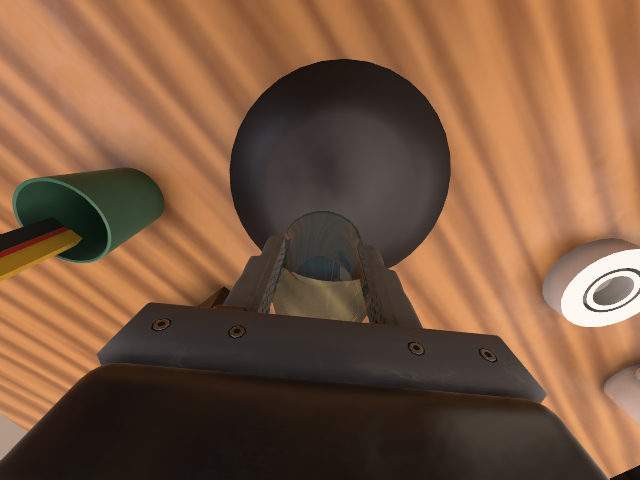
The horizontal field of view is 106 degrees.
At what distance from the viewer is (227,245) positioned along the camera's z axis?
0.281m

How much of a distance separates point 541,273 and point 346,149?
278 millimetres

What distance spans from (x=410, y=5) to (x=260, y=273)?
0.233 meters

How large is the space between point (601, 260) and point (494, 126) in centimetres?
18.2

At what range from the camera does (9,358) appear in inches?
14.65

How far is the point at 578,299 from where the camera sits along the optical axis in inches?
10.71

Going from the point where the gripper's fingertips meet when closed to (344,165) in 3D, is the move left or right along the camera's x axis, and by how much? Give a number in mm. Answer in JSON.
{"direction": "right", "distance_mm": 21}

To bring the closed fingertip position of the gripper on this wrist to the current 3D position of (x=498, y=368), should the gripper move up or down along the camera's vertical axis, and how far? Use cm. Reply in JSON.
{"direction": "down", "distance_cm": 2.5}

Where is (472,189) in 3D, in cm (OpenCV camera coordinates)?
(15.5, -5.1, 24.8)

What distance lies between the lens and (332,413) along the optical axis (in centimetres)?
5.0

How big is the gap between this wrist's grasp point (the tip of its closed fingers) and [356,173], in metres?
0.098

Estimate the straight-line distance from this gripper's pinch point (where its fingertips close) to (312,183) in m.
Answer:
0.090

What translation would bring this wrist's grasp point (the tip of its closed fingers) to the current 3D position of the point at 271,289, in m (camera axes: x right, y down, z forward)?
(-0.025, 0.015, -0.045)

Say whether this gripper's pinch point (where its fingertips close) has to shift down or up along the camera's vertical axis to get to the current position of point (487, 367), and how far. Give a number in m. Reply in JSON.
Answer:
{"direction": "down", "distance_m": 0.025}

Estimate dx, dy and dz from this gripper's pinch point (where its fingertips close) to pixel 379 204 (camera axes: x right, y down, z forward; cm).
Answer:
(5.6, -4.3, 7.2)

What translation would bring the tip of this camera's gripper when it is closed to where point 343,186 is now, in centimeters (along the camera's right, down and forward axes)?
(2.1, -5.9, 6.5)

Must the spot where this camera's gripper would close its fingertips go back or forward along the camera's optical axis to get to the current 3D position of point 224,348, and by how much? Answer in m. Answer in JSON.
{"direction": "back", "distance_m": 0.101}

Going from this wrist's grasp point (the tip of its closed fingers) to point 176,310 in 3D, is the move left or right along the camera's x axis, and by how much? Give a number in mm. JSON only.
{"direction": "left", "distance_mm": 44}

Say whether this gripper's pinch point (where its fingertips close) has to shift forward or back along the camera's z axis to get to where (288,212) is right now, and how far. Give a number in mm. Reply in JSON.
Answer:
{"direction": "forward", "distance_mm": 77}

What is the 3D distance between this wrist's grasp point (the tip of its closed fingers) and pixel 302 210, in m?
0.087
